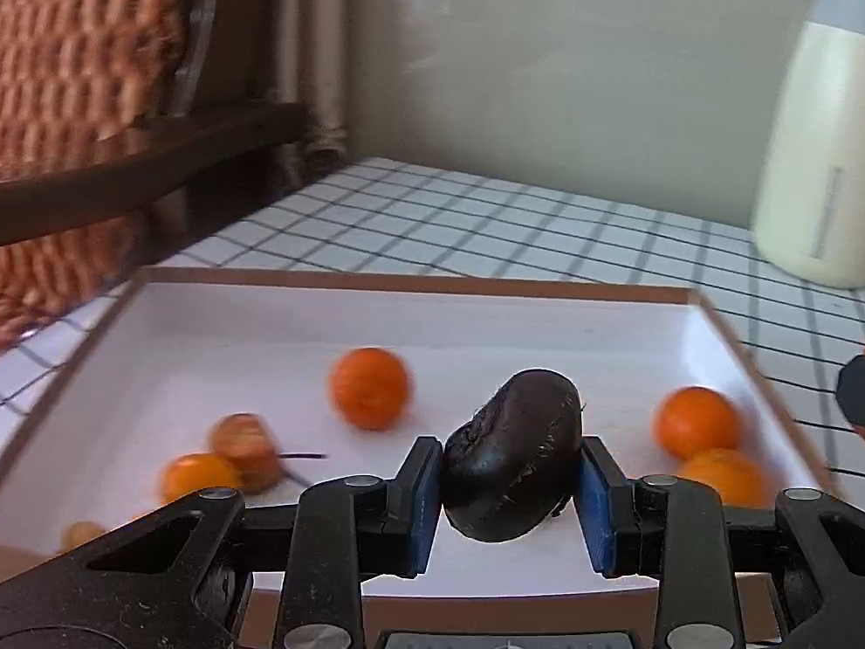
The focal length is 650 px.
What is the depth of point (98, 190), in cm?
43.4
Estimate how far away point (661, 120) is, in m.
0.65
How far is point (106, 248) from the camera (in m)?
0.60
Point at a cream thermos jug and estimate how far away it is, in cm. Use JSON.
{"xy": [841, 155], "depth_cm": 47.0}
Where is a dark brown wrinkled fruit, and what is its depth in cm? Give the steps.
Location: (511, 462)
Opposite edges: (452, 523), (579, 400)
Size in the image = sqrt((579 - 452)**2 + (523 - 400)**2) = 177 px
Actual size ~ 3.9 cm
Distance = focal length * actual size / size in the image = 650 * 3.9 / 177 = 14.3 cm
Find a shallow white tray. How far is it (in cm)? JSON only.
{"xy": [192, 348], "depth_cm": 34.6}
